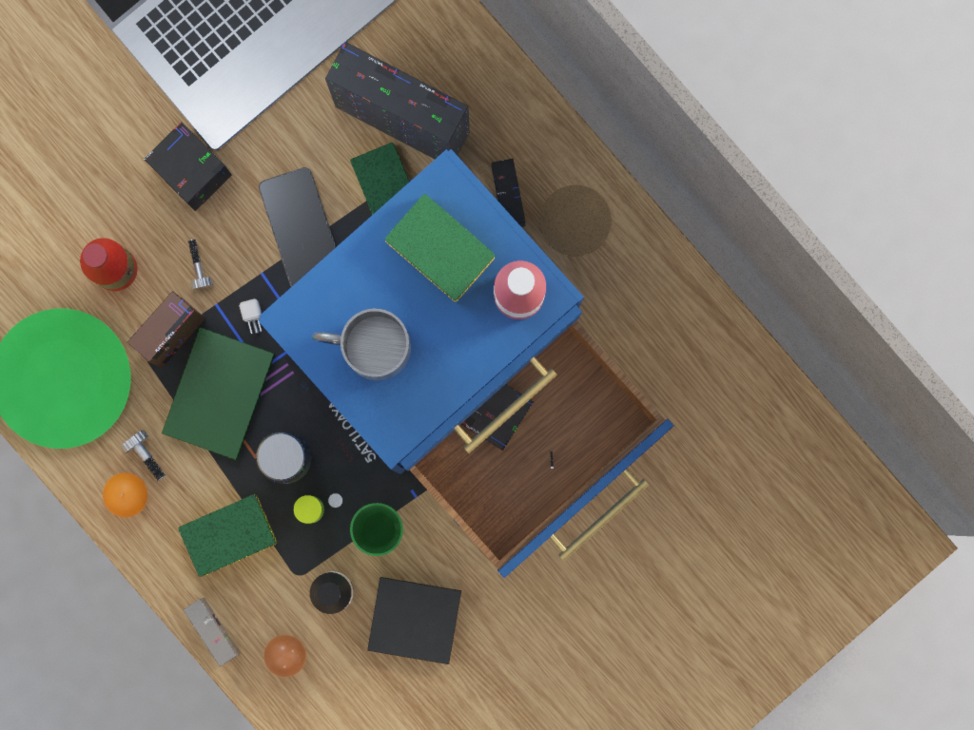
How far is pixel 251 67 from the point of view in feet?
14.46

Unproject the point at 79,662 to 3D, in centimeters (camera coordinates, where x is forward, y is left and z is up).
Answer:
(505.4, 62.6, -45.6)

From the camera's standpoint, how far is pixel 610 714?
14.370 ft

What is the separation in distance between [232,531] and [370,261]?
1.859ft

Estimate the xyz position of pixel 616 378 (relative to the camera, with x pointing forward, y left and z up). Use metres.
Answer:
(4.178, -0.165, -0.018)

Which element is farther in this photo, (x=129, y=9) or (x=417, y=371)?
(x=129, y=9)

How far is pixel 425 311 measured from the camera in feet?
12.95

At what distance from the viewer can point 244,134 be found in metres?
4.42

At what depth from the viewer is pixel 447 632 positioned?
4.36 m

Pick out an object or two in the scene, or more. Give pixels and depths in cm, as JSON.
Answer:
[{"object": "bottle", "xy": [519, 290], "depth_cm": 371.6}]

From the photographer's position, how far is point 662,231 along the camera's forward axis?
14.467 feet

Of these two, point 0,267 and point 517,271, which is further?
point 0,267

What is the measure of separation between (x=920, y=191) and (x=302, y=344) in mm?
1469

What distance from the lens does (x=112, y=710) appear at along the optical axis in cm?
505.0

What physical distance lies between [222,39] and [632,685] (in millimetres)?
1023

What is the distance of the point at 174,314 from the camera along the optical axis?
4.24 metres

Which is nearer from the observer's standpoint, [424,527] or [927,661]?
[424,527]

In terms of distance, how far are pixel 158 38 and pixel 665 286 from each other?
75.6cm
